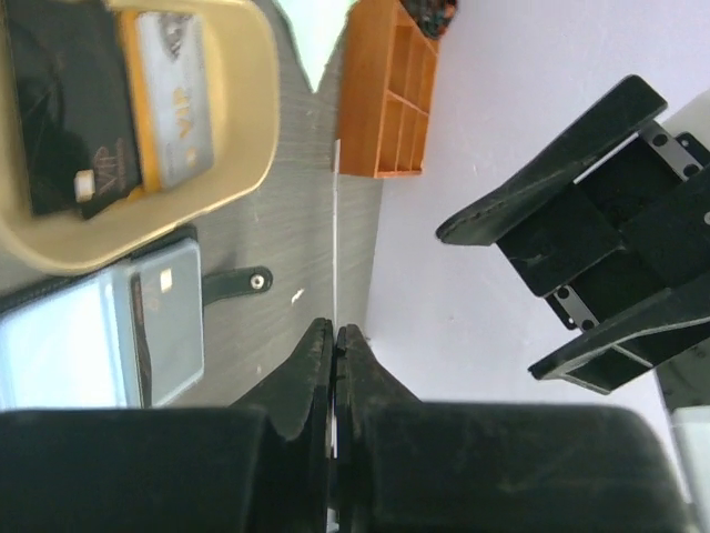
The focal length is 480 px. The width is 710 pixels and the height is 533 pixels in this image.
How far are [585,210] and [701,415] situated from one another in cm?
18.0

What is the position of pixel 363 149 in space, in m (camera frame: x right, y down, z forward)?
(0.008, -0.122, 0.501)

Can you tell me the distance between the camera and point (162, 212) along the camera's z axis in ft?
0.76

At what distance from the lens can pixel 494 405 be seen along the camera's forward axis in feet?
0.11

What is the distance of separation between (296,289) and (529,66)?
0.47 meters

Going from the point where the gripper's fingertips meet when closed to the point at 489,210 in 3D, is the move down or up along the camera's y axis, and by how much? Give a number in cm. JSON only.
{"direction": "up", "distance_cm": 4.3}

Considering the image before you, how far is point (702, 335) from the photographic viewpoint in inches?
8.27

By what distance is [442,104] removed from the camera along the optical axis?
72.1cm

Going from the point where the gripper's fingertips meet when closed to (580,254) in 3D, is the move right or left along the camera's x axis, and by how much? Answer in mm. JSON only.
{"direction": "right", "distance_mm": 120}

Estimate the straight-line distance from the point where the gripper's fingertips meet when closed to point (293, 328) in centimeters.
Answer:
35.8

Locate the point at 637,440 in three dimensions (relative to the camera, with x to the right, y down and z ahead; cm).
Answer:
(1.9, 1.2, 3.3)

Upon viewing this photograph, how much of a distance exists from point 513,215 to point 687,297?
7.7 centimetres

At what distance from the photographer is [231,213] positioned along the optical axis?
0.35 metres

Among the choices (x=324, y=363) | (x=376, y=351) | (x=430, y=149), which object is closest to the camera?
(x=324, y=363)

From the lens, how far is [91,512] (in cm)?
2.9

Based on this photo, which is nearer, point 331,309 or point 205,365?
point 205,365

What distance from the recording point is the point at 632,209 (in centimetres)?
23.9

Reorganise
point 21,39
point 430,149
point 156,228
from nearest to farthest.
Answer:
point 21,39 → point 156,228 → point 430,149

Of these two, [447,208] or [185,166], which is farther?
[447,208]

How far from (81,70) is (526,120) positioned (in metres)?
0.62

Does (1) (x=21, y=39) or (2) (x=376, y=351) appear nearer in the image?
(1) (x=21, y=39)

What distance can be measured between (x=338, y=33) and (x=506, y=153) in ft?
1.14

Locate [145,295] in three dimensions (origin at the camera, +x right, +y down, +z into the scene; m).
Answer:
(-0.114, 0.016, 0.256)

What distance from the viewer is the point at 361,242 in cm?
67.3

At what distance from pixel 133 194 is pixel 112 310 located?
0.196ft

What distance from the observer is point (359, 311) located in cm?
74.6

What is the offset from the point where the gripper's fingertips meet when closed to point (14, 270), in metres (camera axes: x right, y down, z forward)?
(-0.136, -0.017, 0.047)
